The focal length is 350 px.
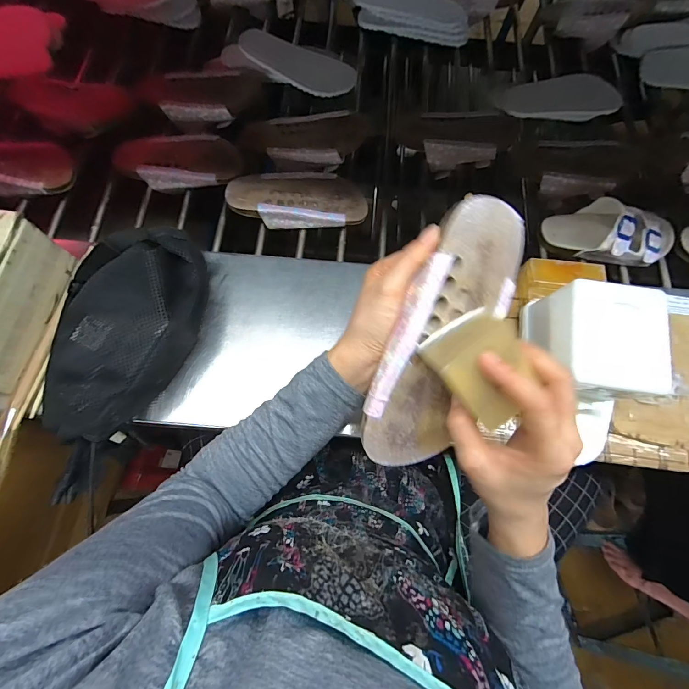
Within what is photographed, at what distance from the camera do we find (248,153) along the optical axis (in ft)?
1.852

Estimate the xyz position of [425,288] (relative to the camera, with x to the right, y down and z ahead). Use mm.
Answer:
(59, -40, 251)

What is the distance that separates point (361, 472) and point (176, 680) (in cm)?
34.9

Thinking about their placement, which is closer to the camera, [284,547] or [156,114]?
[284,547]

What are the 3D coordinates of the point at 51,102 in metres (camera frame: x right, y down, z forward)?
(-0.510, -0.420, 0.605)

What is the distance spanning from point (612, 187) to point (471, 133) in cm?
24.6

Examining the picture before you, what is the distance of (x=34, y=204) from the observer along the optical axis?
560 mm

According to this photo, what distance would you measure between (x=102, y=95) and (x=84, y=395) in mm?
598

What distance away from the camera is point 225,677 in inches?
5.64

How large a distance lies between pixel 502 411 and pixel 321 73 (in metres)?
0.681

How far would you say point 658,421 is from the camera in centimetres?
42.1

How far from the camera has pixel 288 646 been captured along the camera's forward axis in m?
0.155

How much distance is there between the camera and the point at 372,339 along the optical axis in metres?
0.269

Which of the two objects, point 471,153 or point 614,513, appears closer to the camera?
point 471,153

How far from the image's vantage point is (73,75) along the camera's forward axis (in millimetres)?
626

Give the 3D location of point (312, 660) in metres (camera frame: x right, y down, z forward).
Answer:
(-0.014, 0.141, 0.155)

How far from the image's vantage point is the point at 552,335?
0.380 meters

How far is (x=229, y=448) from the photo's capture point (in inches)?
12.21

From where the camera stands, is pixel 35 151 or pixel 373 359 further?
pixel 35 151

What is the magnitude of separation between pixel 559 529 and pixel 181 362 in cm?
54.6

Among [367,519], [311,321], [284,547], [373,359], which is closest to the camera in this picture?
[284,547]

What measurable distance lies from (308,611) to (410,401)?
146 mm

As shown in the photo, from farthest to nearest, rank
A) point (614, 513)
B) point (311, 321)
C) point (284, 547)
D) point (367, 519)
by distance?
point (614, 513) > point (311, 321) > point (367, 519) > point (284, 547)
